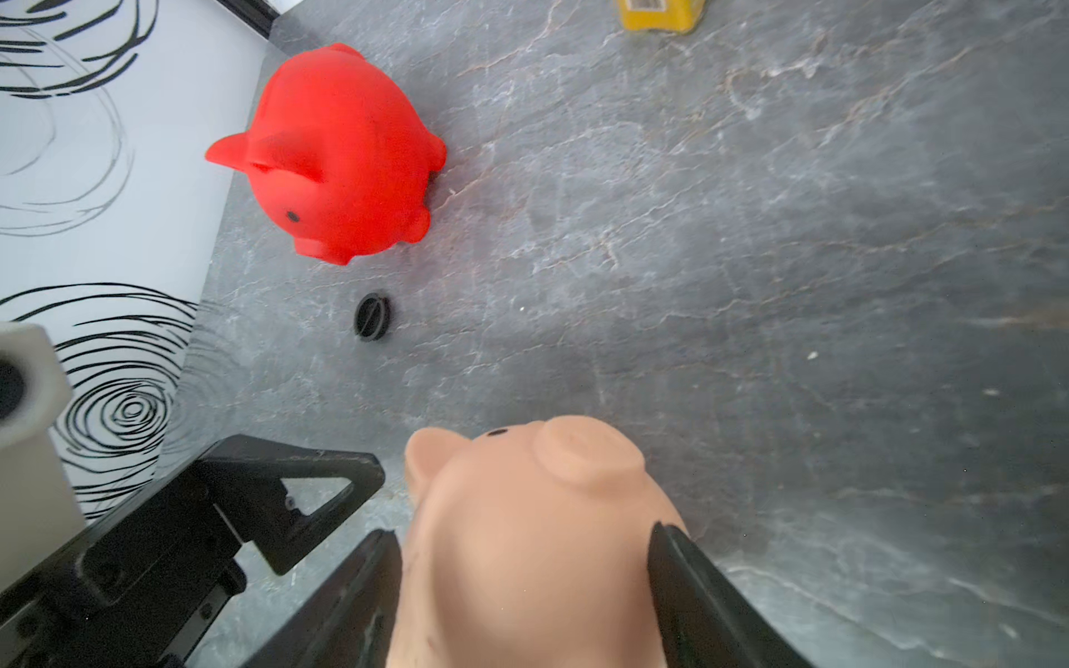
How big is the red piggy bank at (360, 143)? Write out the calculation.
Physical size ≈ 10.8 cm
Edge pixels: (276, 225), (407, 98)
Size in pixels = √((407 - 276)² + (225 - 98)²) = 182 px
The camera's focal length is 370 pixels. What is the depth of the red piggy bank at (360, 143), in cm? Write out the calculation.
Distance = focal length × physical size / size in pixels = 370 × 10.8 / 182 = 22.0 cm
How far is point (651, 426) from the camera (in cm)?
17.2
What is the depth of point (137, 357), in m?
0.487
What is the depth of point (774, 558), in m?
0.141
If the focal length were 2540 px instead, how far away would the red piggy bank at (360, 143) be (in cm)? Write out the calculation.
Distance = focal length × physical size / size in pixels = 2540 × 10.8 / 182 = 150.7 cm
